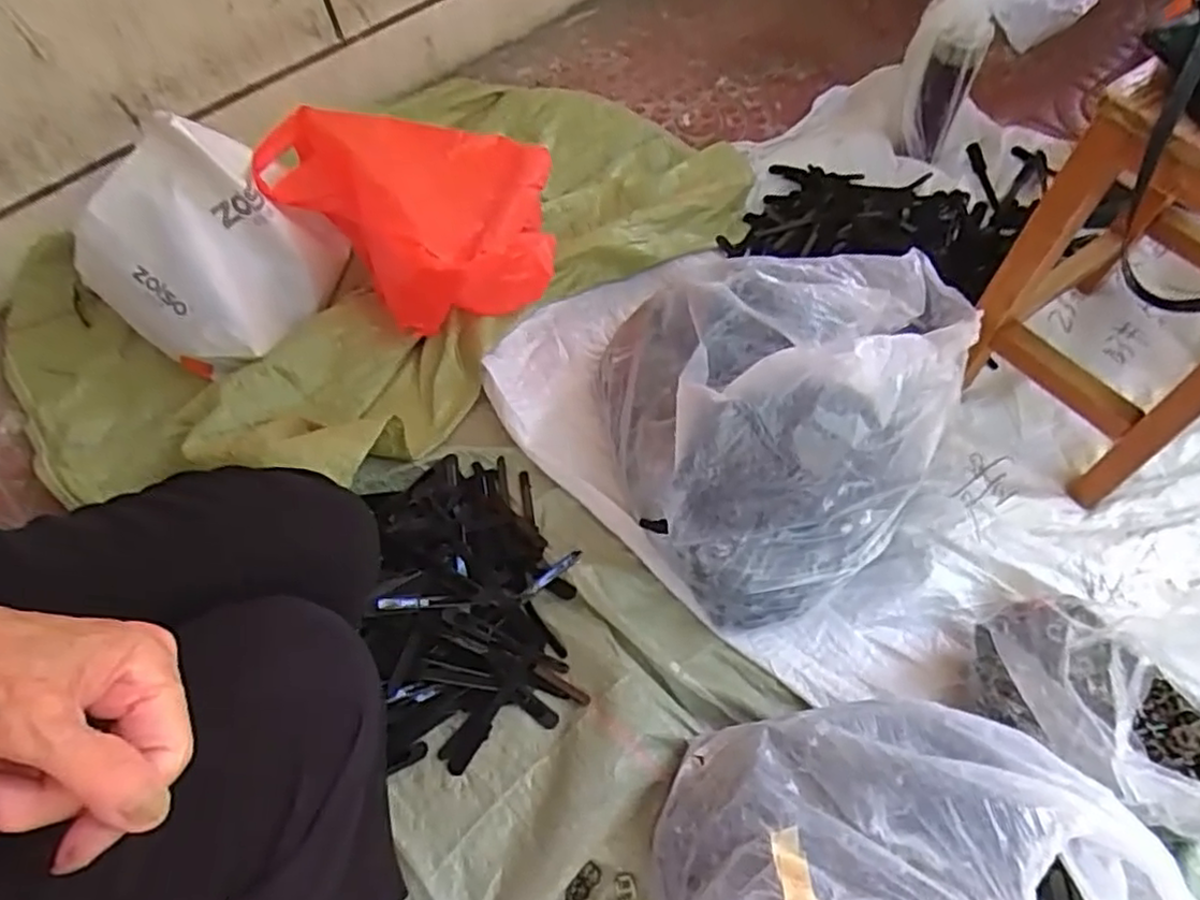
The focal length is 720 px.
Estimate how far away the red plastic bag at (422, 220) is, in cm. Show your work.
Edges: (256, 187), (554, 238)
Actual span ≈ 36.9 cm
Span in the image = sqrt((554 - 256)^2 + (238 - 187)^2) = 302 px
Depth = focal length * actual span / span in the image = 720 * 36.9 / 302 = 88.0 cm
